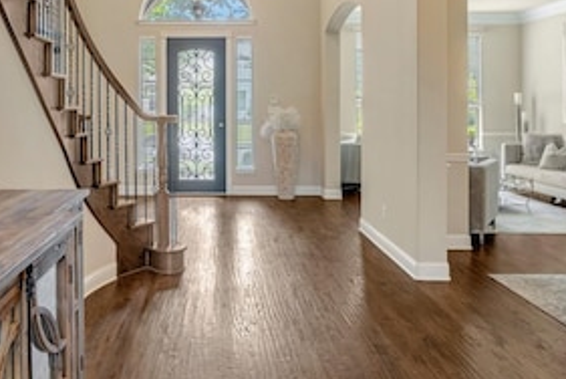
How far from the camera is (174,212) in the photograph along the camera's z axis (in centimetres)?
438

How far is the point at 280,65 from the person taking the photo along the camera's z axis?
7761 millimetres

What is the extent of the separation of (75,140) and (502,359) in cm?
270

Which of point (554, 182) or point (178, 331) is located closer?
point (178, 331)

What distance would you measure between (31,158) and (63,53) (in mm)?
1201

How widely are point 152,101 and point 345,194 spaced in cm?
316

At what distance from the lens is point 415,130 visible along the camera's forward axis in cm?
407

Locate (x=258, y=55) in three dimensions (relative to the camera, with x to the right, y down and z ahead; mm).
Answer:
(-372, -1972, 7719)

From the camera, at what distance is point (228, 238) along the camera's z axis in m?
5.47

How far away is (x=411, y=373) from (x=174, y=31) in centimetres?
606

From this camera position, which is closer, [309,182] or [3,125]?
[3,125]

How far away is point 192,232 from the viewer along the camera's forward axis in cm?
565

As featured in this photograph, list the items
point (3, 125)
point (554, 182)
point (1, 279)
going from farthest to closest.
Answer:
point (554, 182) > point (3, 125) > point (1, 279)

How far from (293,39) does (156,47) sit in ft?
6.56

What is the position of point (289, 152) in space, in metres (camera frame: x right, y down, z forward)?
(0.05, -0.56, 7.64)

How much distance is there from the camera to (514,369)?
9.87 feet

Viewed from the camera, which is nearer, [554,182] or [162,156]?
[162,156]

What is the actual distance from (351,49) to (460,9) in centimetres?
478

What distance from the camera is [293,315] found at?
3.54 meters

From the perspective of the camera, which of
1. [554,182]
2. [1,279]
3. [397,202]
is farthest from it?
[554,182]

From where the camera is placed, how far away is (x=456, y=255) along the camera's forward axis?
5.06 m

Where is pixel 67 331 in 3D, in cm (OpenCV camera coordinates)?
(-74, 47, 185)

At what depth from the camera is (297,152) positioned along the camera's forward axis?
7.73 meters
